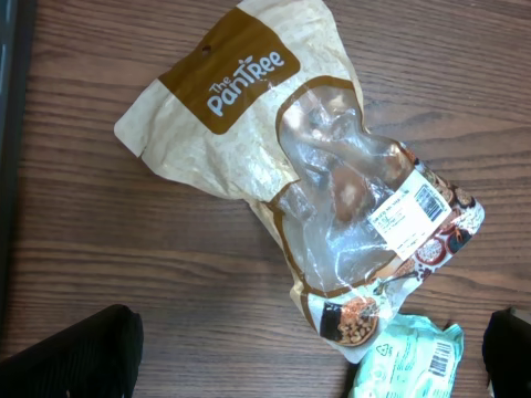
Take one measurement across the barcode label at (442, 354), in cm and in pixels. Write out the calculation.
True span: about 2.4 cm
Opposite edges: (436, 375), (446, 344)
Apparent span = sqrt((446 - 436)^2 + (375 - 344)^2) = 33 px
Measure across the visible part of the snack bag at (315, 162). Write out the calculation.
True span: about 21.0 cm
Opposite edges: (197, 48), (429, 273)
Apparent span = sqrt((429 - 197)^2 + (273 - 48)^2) = 323 px
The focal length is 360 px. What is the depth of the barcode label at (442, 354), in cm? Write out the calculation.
Distance from the camera = focal length * true span / apparent span = 360 * 2.4 / 33 = 26.2 cm
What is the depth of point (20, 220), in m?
0.228
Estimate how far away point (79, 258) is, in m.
0.236
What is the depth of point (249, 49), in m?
0.209
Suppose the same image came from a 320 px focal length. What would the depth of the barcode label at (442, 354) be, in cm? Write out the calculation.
Distance from the camera = focal length * true span / apparent span = 320 * 2.4 / 33 = 23.3 cm
